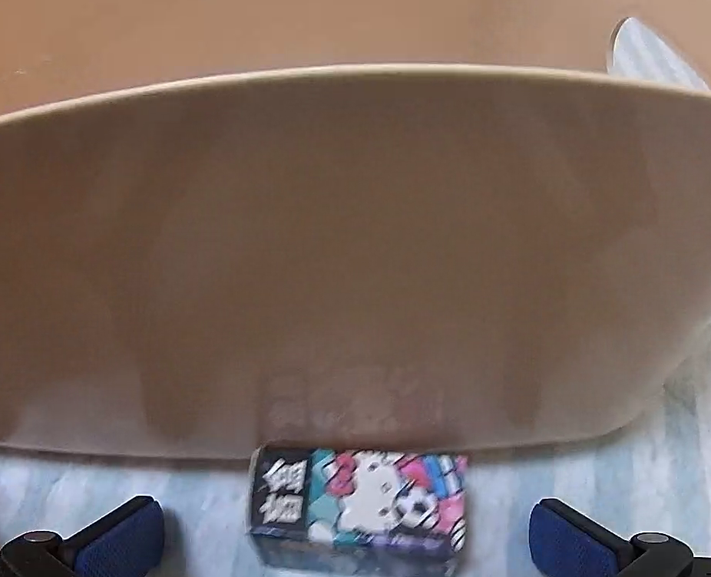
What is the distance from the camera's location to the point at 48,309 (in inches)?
3.68

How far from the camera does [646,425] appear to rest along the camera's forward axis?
15.8cm

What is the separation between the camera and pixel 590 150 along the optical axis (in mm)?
72

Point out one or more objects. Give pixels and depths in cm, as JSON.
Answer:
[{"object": "cartoon-printed box", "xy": [362, 509], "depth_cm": 12.3}, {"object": "tall tan bin", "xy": [279, 263], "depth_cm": 8.7}]

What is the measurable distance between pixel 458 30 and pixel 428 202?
0.653ft

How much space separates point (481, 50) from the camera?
0.247 m

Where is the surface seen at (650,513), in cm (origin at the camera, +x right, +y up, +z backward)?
(8.5, -6.2, -14.0)

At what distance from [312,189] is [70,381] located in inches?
2.97

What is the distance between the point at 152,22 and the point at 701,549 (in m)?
0.299

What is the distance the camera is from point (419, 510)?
123 millimetres

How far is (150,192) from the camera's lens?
0.074 m

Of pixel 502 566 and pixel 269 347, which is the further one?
pixel 502 566

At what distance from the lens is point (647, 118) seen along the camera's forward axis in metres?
0.067

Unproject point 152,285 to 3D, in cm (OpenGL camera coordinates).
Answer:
(-3.3, 0.1, -9.0)

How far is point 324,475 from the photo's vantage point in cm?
12.9

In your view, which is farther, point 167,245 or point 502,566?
point 502,566
